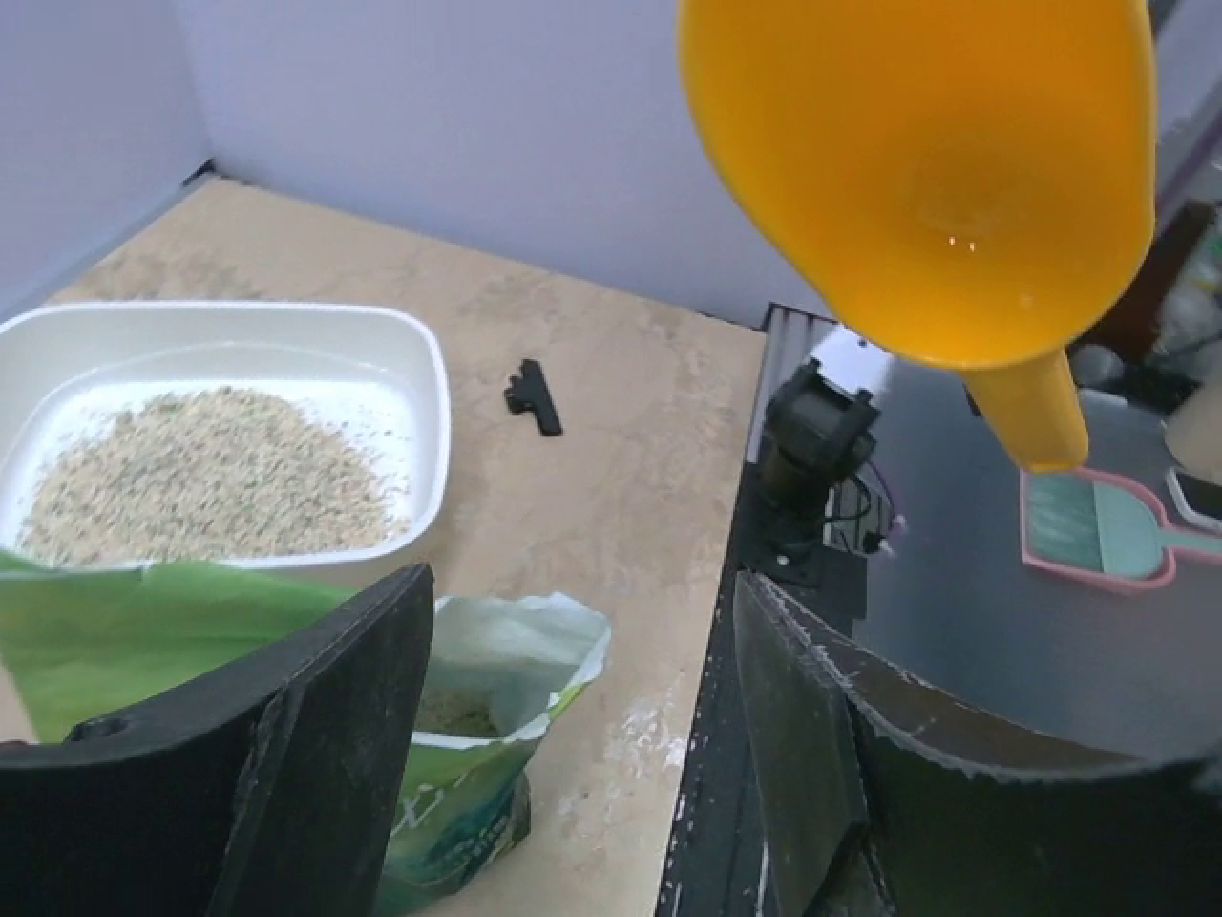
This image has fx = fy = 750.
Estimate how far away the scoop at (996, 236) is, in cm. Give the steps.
Real size ≈ 6.9 cm
Edge pixels: (766, 236), (1152, 236)
Apparent size = 1152 − 766 = 386 px
Distance = focal length × real size ÷ apparent size = 750 × 6.9 ÷ 386 = 13.4 cm
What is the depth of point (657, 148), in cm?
78.6
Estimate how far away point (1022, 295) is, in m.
0.145
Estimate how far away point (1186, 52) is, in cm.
62.1
